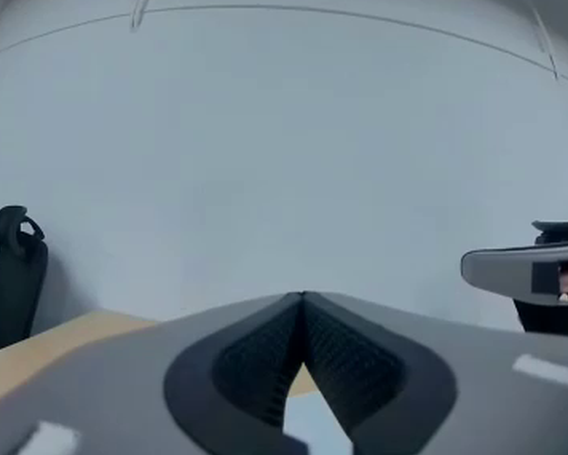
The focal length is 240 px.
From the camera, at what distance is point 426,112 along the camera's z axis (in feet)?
2.735

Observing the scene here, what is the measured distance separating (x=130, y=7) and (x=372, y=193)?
4.884 ft

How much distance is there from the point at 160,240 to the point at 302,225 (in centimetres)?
51.7

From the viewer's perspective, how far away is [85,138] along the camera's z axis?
828 mm

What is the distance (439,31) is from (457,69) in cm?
24.8

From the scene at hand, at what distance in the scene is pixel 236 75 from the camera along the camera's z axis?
0.824 meters

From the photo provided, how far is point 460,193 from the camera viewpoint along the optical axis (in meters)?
0.847

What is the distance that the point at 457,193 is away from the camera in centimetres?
84.7

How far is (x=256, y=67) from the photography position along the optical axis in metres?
0.824

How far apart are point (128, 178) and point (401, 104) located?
3.725 feet

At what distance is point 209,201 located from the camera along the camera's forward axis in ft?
2.766

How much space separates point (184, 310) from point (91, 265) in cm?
42.3

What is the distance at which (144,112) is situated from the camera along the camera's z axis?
827 millimetres

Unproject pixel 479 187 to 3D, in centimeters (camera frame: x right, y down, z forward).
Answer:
(84.9, -14.1, 84.7)

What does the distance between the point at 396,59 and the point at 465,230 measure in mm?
810

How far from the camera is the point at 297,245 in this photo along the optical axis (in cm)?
85.0

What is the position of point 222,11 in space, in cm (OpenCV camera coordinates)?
(-30.6, -95.2, 80.7)

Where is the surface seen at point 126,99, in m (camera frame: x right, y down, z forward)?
(-0.672, -0.499, 0.824)
